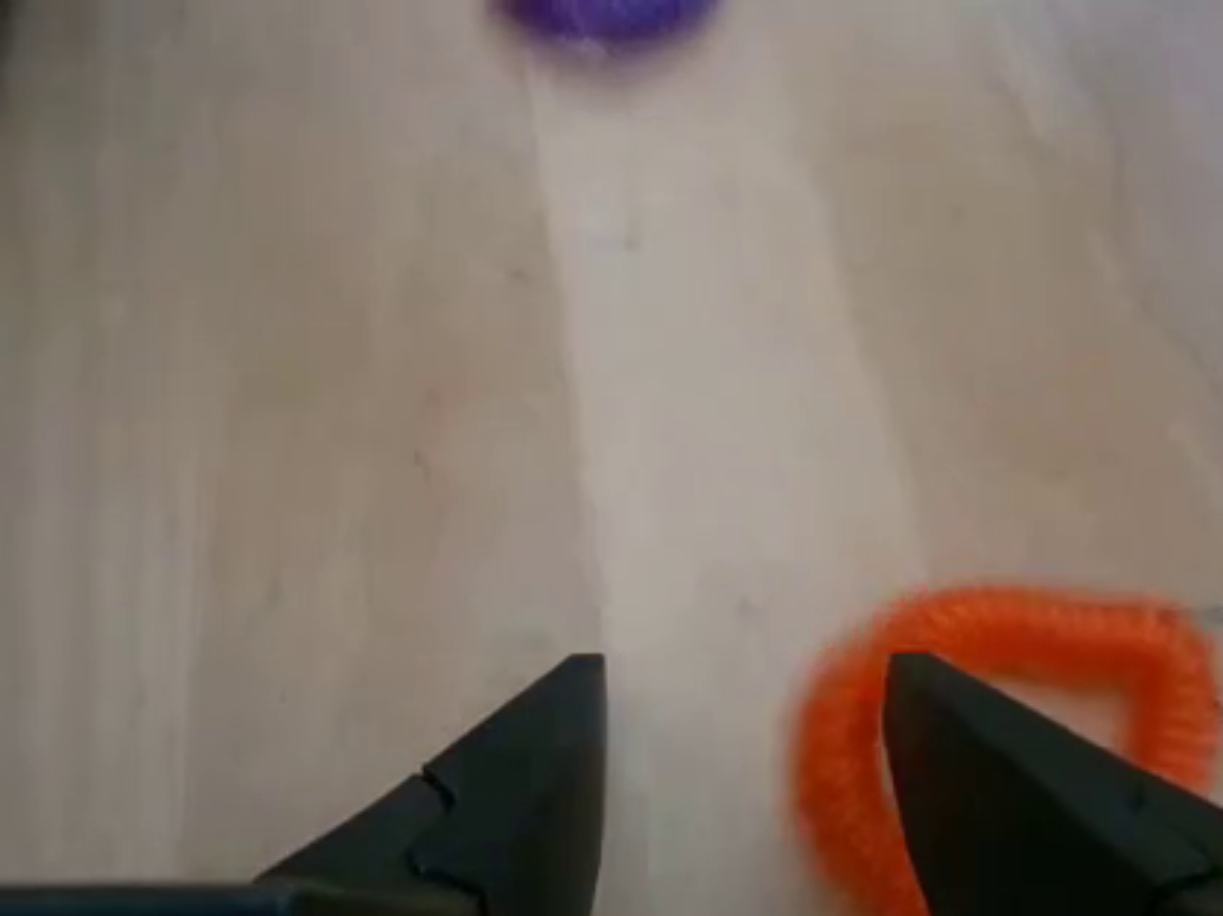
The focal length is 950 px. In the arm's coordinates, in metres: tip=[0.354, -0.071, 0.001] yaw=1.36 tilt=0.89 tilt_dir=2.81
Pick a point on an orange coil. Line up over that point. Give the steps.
Orange coil: pixel (1125, 646)
Where the gripper would land: (730, 713)
Error right in the image: about 0.054 m
Error up in the image: about 0.012 m
Image right, in the arm's axes = (cos(yaw), sin(yaw)) = (cos(1.36), sin(1.36)) = (0.209, 0.978)
Image up, in the arm's axes = (-sin(yaw), cos(yaw)) = (-0.978, 0.209)
Move = error right * image right + error up * image up = 0.054 * (0.209, 0.978) + 0.012 * (-0.978, 0.209) = (0.000, 0.055) m
Target = tip + move = (0.354, -0.071) + (0.000, 0.055) = (0.354, -0.016) m
Distance to move = sqrt(0.000^2 + 0.055^2) = 0.055 m
Lined up to begin with (within 0.02 m)? 0.055 >= 0.02, so no
